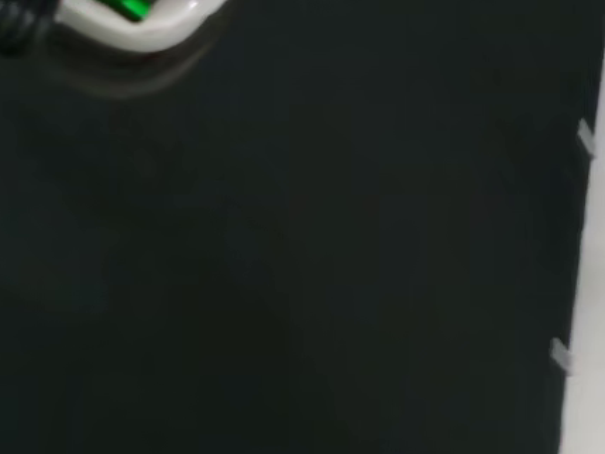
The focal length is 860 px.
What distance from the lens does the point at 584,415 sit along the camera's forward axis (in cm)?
76.6

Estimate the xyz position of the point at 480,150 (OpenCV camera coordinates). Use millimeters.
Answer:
(144, -62, 707)

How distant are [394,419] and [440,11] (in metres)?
0.32

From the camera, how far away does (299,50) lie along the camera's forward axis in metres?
0.52

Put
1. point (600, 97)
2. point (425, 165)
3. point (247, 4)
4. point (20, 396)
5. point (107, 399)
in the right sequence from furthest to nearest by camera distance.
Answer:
point (600, 97)
point (425, 165)
point (247, 4)
point (107, 399)
point (20, 396)

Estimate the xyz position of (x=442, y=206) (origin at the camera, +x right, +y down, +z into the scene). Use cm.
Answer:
(10.4, -1.5, 64.3)

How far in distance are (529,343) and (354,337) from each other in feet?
0.86

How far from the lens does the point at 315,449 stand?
0.49 meters

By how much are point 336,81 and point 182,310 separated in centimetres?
20.3

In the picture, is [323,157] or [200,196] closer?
[200,196]

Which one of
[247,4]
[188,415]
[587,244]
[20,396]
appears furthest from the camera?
[587,244]

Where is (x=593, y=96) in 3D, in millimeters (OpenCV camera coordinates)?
(311, -139, 939)

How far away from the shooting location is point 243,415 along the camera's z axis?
44.4 centimetres

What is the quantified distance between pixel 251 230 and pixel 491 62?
360mm

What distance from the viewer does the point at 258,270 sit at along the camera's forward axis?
18.44 inches

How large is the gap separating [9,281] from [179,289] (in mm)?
94

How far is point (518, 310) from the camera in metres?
0.73

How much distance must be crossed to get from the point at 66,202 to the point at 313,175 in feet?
0.60

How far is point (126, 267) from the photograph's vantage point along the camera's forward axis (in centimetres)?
39.5

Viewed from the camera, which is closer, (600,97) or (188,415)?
(188,415)

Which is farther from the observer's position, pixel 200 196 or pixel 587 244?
pixel 587 244

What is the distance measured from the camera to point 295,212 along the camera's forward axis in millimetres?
501

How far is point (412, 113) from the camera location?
62.5cm
